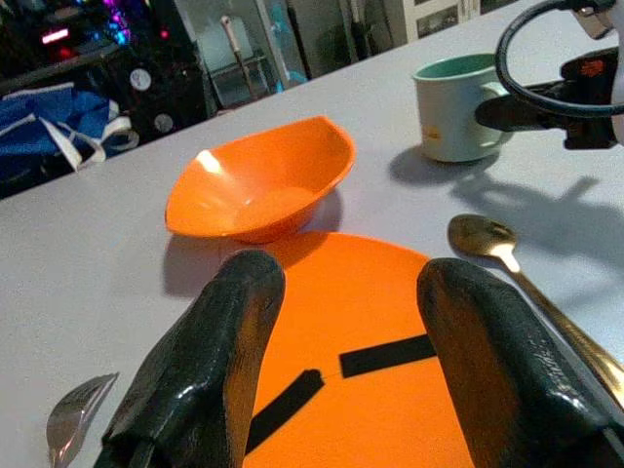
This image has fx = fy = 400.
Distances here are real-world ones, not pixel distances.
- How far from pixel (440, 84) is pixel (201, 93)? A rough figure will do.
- ~80 centimetres
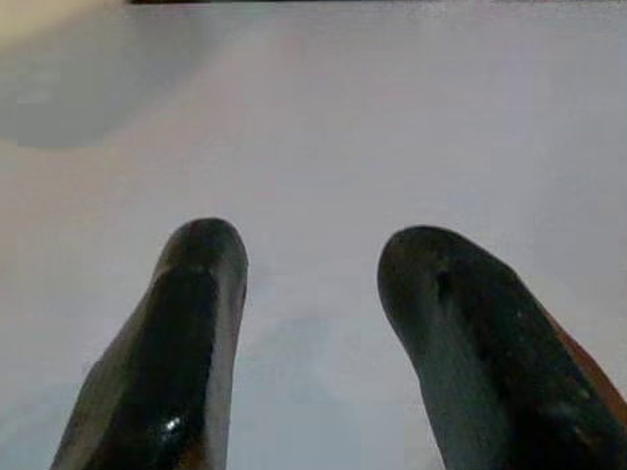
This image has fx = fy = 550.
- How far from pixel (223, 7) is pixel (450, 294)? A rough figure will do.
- ~71 centimetres
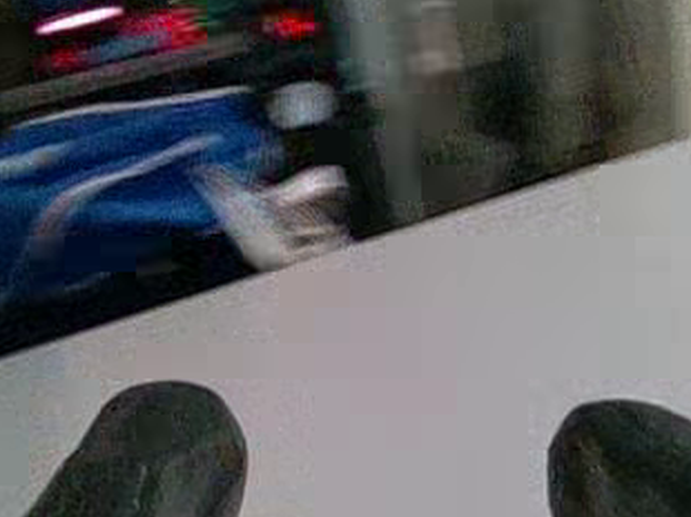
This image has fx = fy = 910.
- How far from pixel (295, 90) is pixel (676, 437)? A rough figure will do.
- ~89 centimetres
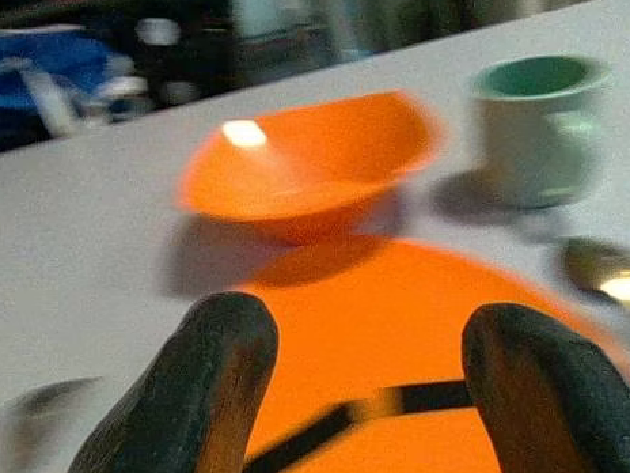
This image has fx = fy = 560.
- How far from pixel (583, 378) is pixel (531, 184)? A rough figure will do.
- ~32 centimetres
